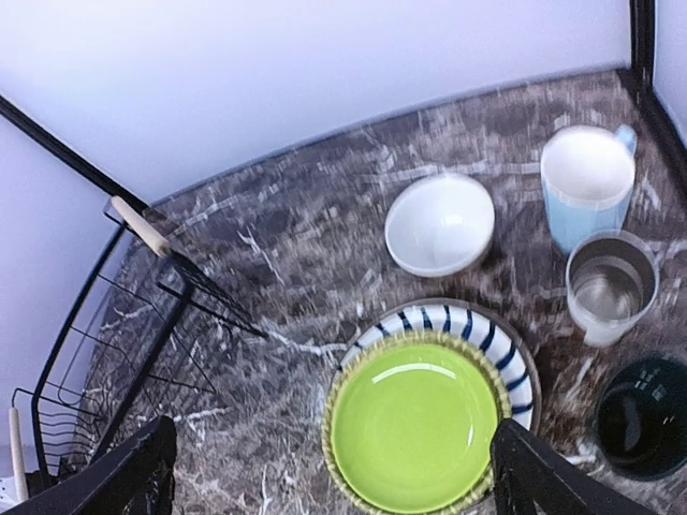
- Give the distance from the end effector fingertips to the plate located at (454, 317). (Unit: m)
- About 0.270 m
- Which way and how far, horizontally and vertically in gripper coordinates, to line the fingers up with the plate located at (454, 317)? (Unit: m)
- 0.115 m to the right / 0.109 m down
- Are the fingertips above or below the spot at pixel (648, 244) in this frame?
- Below
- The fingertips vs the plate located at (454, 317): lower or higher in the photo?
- Lower
